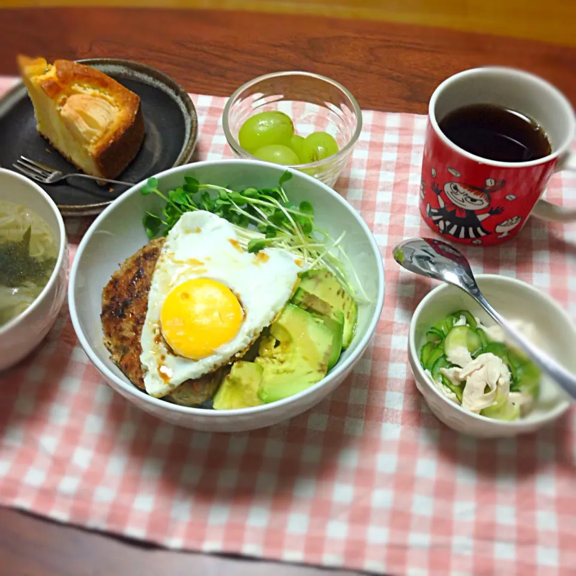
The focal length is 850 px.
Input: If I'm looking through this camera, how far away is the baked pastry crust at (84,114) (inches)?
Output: It's 22.2 inches away.
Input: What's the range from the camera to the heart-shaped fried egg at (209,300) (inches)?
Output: Its depth is about 18.4 inches.
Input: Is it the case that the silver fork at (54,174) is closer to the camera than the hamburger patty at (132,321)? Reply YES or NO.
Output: NO
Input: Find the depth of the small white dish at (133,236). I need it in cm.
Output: I'd say 52.2 centimetres.
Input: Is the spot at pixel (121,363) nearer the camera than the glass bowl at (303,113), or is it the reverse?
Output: It looks like the spot at pixel (121,363) is nearer.
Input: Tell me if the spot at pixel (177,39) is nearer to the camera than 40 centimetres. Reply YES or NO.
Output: NO
